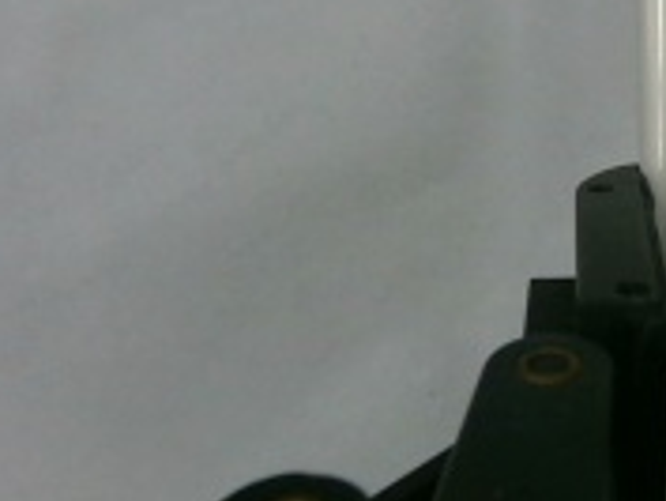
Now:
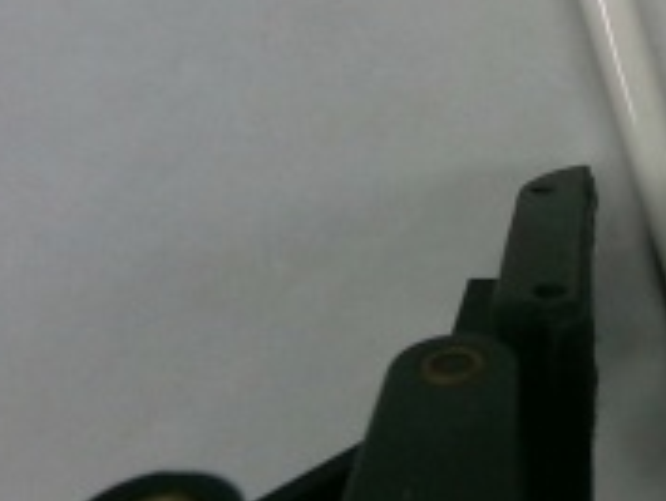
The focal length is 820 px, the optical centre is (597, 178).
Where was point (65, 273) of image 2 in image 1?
[381, 72]
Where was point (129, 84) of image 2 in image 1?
out of view
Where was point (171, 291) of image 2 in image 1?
[454, 91]
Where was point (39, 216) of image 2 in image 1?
[367, 31]
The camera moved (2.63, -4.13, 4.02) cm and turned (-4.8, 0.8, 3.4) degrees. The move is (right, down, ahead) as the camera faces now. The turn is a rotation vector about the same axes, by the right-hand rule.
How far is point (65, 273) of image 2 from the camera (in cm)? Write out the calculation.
Match in image 1: (381, 72)
Lens distortion: small
Corrected for the turn = (381, 72) rotated by (4.8, -0.8, -3.4) degrees = (358, 14)
Parallax in x = 358 - 65 = 293 px
Pixels from centre = 358 - 597 = -239 px
Depth = (focal length * move right - pixels from centre * move ahead) / parallax = (820 * 2.63 - (-239) * 4.02) / 293 = (2156.6 - (-960.78)) / 293 = 3117.38 / 293 = 10.6 cm
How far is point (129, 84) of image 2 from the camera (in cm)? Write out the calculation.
Match in image 1: out of view, so can't triangulate
Depth by eye ≈ 10.5 cm
